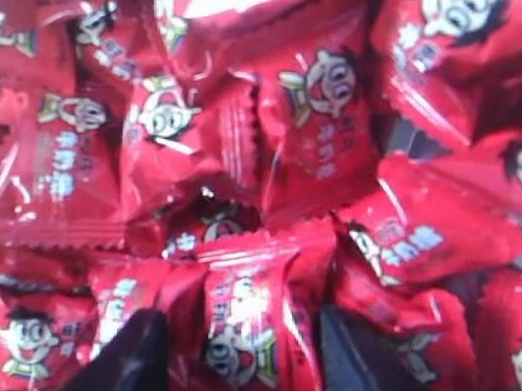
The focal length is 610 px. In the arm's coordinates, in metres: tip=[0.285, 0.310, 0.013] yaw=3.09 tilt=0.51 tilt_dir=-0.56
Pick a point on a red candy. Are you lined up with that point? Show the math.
Red candy: pixel (29, 335)
Where the gripper would land: (243, 351)
Gap right in the image ≈ -0.049 m
Gap up in the image ≈ -0.004 m
Image right, in the arm's axes = (cos(yaw), sin(yaw)) = (cos(3.09), sin(3.09)) = (-0.999, 0.052)
Image up, in the arm's axes = (-sin(yaw), cos(yaw)) = (-0.052, -0.999)
Move = gap right × image right + gap up × image up = -0.049 × (-0.999, 0.052) + (-0.004) × (-0.052, -0.999) = (0.049, 0.001) m
Goal = tip + move = (0.285, 0.310) + (0.049, 0.001) = (0.334, 0.311) m
Length of the move = √(0.049² + 0.001²) = 0.049 m
Lined up (within 0.02 m)? 0.049 ≥ 0.02, so no
